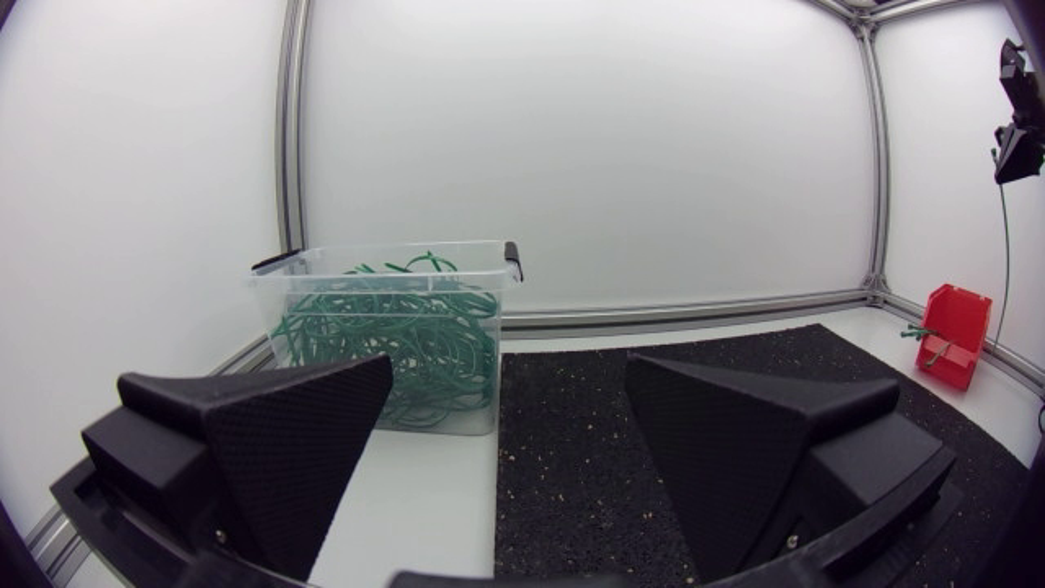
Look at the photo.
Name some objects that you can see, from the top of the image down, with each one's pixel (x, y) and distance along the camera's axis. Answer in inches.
1. clear plastic bin: [435, 309], 12.1 in
2. green cable: [440, 347], 12.6 in
3. black speckled mat: [580, 490], 10.0 in

